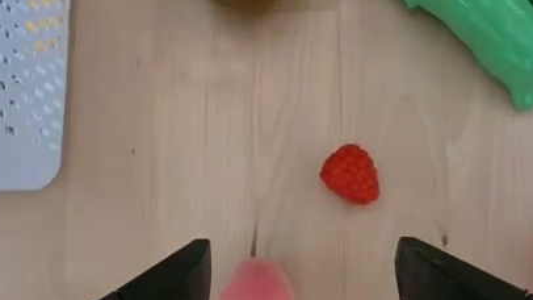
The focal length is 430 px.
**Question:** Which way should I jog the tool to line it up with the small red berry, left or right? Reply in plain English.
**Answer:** With respect to the fingers, the small red berry is located on the right.

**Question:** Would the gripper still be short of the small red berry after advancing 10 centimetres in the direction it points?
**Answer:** No.

